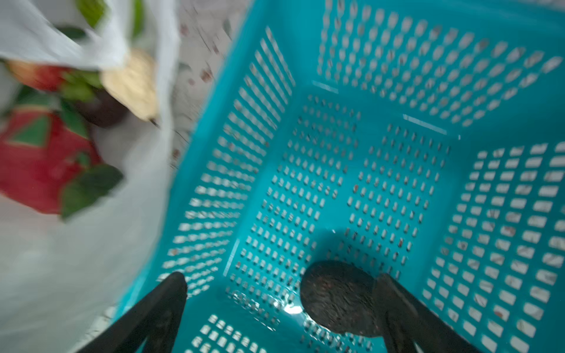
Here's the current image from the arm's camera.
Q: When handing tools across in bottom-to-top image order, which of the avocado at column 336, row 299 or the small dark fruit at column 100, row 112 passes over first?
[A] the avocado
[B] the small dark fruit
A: A
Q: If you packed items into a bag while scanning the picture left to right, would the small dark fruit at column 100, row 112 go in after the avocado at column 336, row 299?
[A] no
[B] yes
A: A
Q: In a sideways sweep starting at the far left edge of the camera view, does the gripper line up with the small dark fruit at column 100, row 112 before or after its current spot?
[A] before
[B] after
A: A
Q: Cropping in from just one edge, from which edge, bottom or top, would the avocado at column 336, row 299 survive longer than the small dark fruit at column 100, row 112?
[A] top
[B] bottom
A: A
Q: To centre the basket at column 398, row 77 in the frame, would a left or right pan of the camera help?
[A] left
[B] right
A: B
